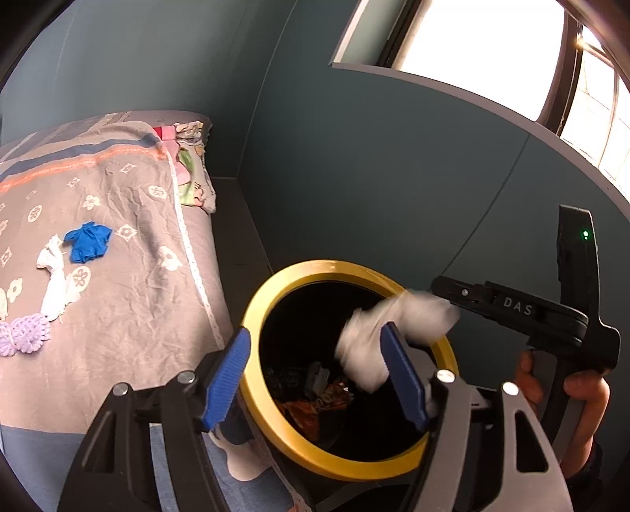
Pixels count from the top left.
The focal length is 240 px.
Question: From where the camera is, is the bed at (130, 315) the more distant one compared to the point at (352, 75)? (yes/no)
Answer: No.

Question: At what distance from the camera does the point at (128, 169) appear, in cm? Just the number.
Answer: 38.2

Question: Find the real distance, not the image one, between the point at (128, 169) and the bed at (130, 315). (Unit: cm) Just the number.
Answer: 36.4

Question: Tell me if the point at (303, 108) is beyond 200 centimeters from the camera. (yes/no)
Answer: No.

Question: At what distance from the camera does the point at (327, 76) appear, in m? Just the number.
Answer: 0.639

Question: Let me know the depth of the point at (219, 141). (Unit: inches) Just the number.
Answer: 54.1

